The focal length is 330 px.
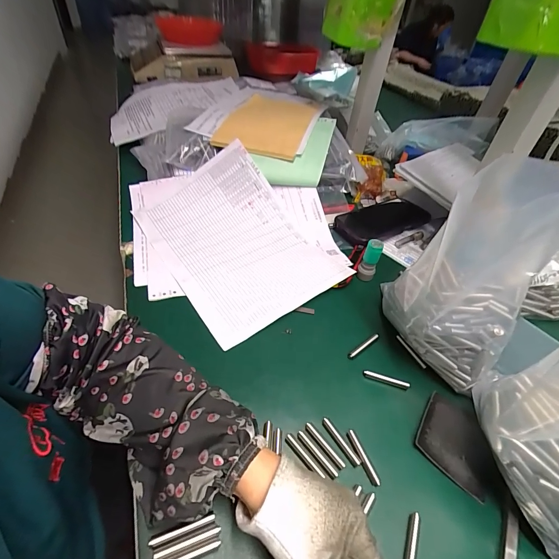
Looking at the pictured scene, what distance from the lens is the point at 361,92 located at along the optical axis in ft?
1.897

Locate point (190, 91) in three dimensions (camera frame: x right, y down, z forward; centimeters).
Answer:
(-21.8, -46.2, 80.6)

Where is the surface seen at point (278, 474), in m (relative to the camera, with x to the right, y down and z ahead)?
(-0.001, 0.133, 0.223)

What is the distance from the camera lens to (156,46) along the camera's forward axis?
1.118 meters

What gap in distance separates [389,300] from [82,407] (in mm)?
333

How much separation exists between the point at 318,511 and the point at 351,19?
0.583 meters

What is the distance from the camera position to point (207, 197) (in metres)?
0.530

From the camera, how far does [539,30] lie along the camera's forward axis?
25.5 cm

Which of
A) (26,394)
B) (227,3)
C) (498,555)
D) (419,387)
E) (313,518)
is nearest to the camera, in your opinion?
(313,518)

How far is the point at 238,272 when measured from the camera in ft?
1.489

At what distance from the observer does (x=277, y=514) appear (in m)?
0.211

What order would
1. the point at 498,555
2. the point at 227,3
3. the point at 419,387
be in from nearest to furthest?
the point at 498,555 → the point at 419,387 → the point at 227,3

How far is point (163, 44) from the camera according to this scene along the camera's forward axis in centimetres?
108.7

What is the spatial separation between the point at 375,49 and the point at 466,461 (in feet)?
1.842

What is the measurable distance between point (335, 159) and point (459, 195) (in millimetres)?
243

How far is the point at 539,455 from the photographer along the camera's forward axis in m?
0.242

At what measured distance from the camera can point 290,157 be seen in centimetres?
52.6

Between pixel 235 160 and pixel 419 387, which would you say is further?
pixel 235 160

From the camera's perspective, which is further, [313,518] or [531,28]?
[531,28]

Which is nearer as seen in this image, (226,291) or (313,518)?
(313,518)

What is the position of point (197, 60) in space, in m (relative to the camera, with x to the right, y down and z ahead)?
(-0.274, -0.729, 1.094)

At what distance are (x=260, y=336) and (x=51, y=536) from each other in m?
0.233

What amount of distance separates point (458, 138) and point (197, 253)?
2.124 feet
